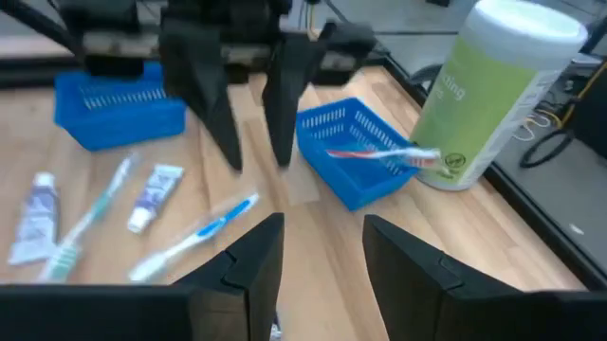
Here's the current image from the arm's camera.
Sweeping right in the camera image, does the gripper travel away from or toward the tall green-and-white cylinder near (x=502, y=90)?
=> toward
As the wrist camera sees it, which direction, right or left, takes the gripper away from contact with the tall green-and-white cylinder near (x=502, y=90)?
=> left
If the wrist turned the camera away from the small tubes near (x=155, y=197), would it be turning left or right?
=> right
